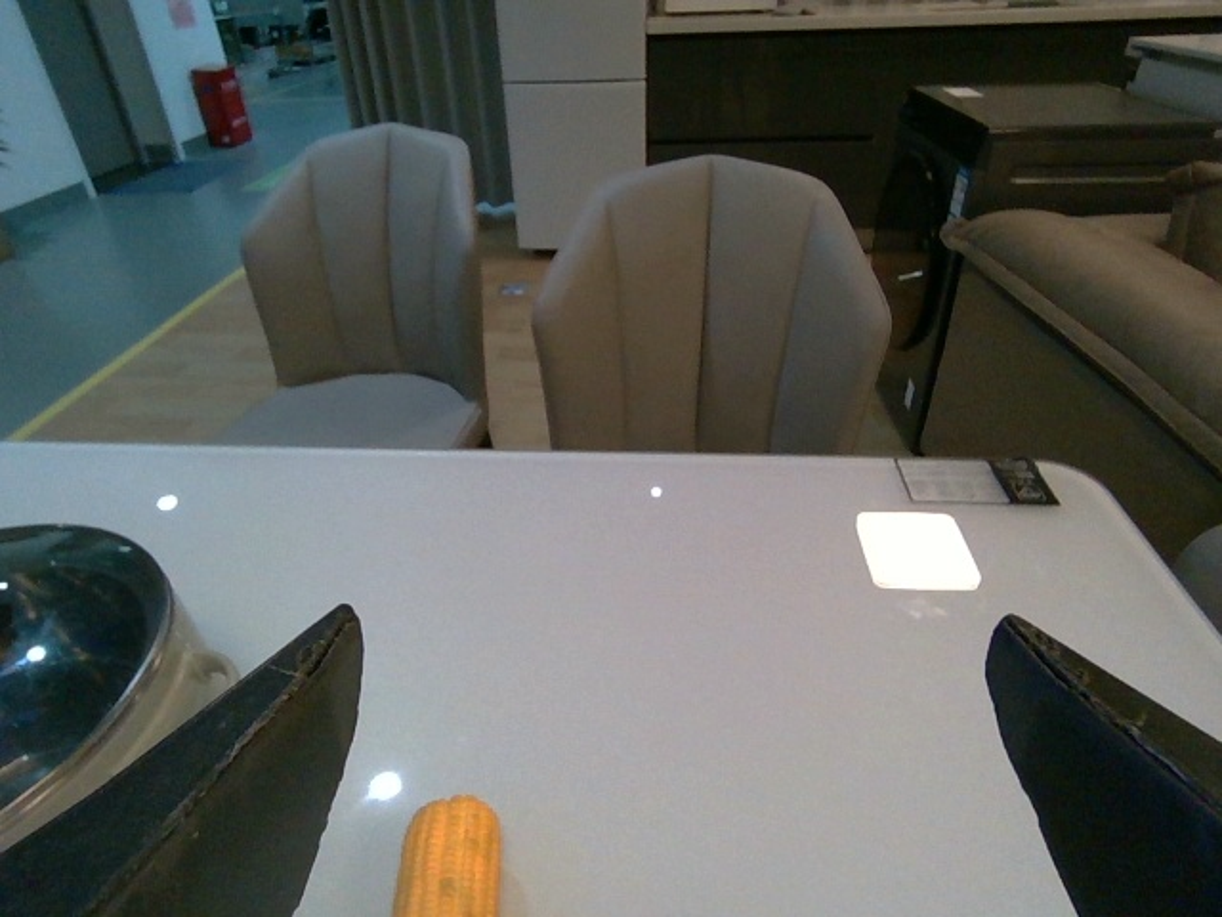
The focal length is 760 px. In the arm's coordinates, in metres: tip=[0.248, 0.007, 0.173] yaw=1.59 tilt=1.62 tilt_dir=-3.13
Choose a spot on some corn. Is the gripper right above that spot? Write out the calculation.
Corn: pixel (451, 845)
Spot straight below the gripper: below the picture
Offset right in the picture: about -0.097 m
Offset up in the picture: about 0.172 m
Picture right, in the arm's axes = (cos(yaw), sin(yaw)) = (cos(1.59), sin(1.59)) = (-0.019, 1.000)
Picture up, in the arm's axes = (-sin(yaw), cos(yaw)) = (-1.000, -0.019)
Move = offset right * picture right + offset up * picture up = -0.097 * (-0.019, 1.000) + 0.172 * (-1.000, -0.019) = (-0.170, -0.100) m
Goal = tip + move = (0.248, 0.007) + (-0.170, -0.100) = (0.078, -0.093) m
Distance to move = sqrt((-0.170)^2 + (-0.100)^2) = 0.197 m
Lined up (within 0.02 m)? 0.197 >= 0.02, so no
